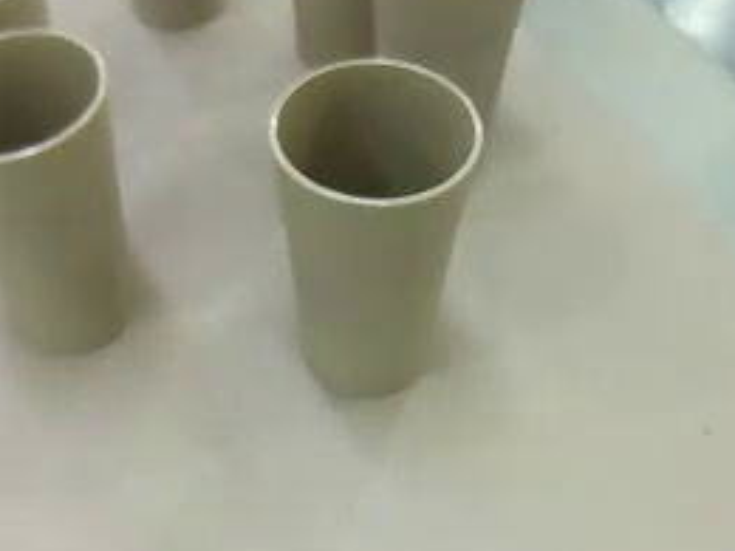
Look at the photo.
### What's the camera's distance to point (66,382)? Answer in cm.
About 52.4 cm from the camera.

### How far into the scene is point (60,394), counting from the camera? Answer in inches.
About 20.4 in from the camera.

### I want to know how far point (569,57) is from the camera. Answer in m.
Around 2.120 m.

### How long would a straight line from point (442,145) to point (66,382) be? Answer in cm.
Roughly 23.7 cm.

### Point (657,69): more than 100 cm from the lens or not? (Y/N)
Y

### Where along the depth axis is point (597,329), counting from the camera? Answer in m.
It's roughly 0.555 m from the lens.

